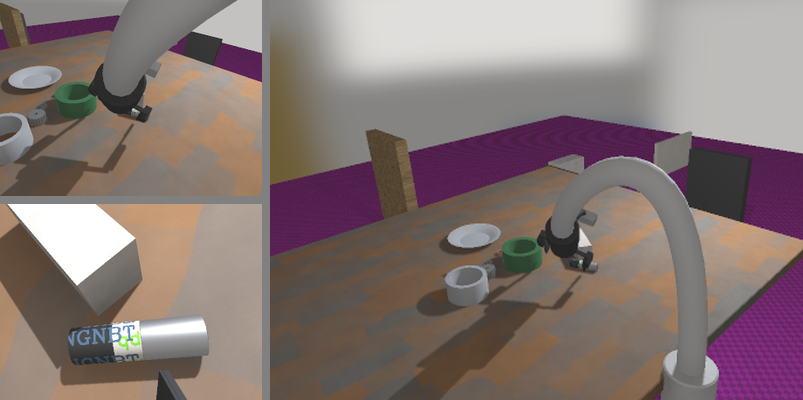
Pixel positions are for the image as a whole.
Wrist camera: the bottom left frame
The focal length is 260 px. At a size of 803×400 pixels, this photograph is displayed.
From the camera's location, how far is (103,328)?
14.1 cm

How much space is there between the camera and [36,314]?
0.169 meters

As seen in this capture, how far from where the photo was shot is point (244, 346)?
0.151 m

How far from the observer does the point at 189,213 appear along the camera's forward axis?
0.609ft

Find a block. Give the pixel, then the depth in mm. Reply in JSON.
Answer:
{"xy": [70, 230], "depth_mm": 135}

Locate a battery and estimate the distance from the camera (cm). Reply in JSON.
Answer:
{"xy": [139, 340], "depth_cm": 13.6}
